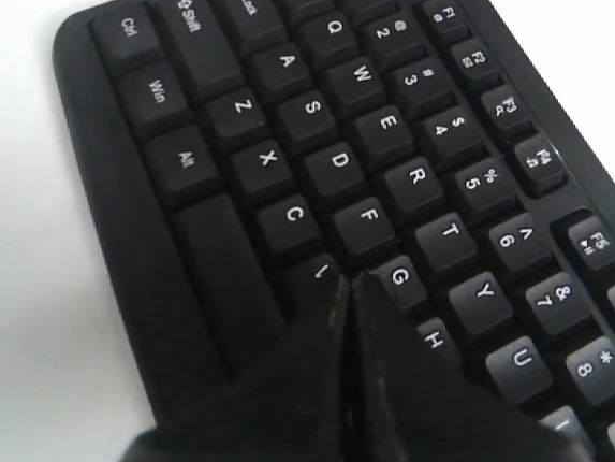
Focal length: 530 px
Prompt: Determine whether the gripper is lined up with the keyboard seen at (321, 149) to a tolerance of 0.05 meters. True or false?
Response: true

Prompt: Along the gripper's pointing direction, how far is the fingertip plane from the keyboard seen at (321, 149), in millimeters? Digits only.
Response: 51

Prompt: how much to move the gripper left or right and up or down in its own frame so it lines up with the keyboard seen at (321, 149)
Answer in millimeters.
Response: left by 7 / up by 30

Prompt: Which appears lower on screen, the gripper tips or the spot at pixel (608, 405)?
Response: the spot at pixel (608, 405)

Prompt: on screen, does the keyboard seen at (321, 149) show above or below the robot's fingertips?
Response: above

